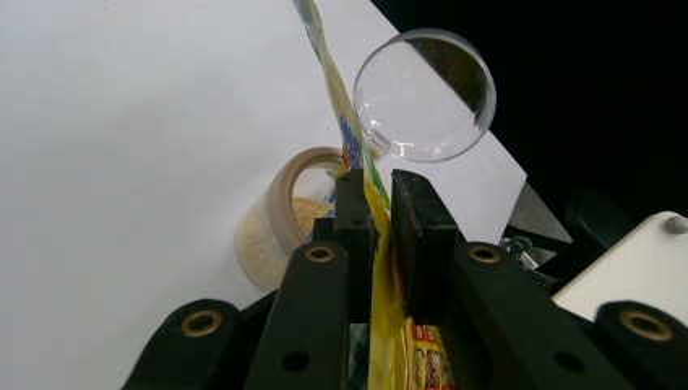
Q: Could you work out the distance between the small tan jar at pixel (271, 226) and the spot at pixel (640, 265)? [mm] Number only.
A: 164
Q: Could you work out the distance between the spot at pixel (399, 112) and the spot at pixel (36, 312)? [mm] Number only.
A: 242
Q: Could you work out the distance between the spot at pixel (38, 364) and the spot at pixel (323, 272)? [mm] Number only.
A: 223
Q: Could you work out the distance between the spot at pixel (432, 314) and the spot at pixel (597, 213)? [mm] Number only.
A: 441
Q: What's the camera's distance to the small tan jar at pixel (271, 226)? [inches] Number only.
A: 8.0
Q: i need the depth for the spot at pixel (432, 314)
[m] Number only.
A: 0.086
